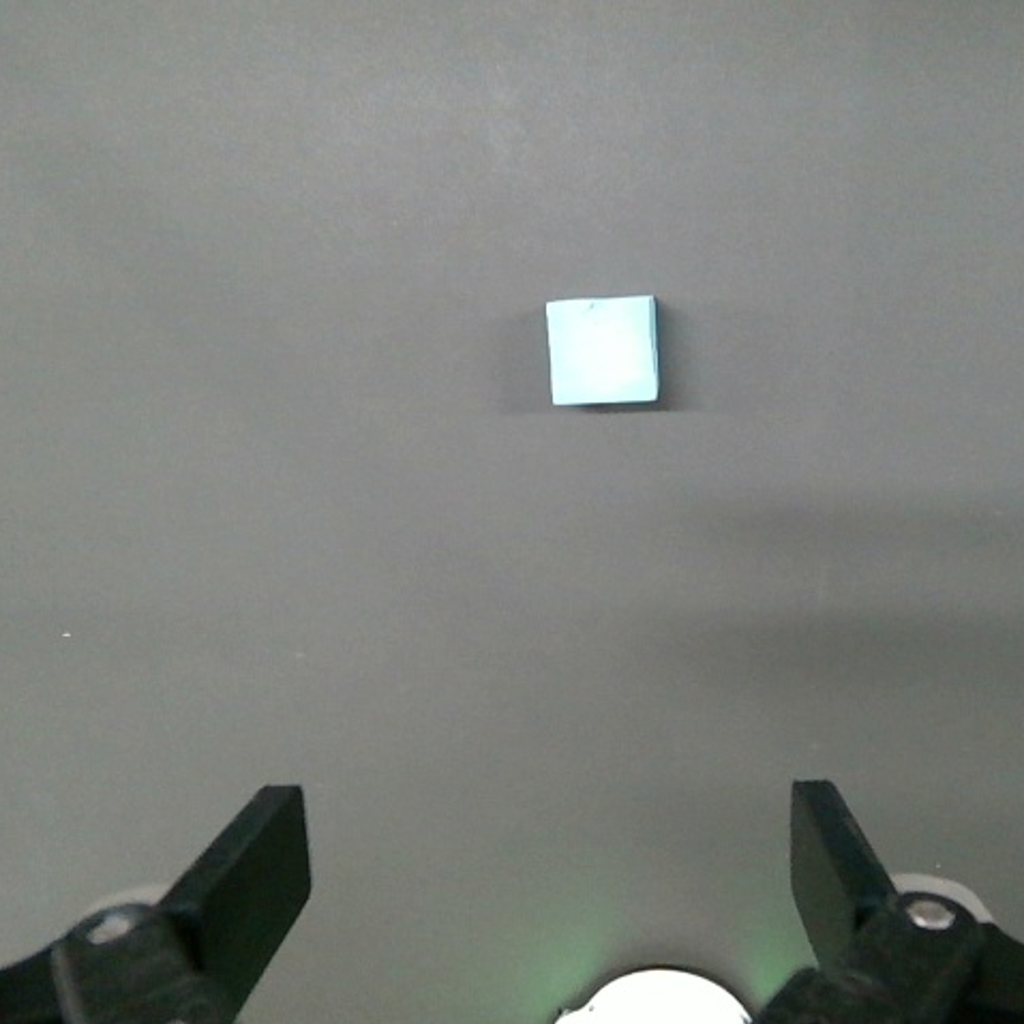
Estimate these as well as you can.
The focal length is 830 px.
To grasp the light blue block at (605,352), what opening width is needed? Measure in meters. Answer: 0.062 m
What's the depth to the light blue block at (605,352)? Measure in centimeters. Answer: 49.1 cm
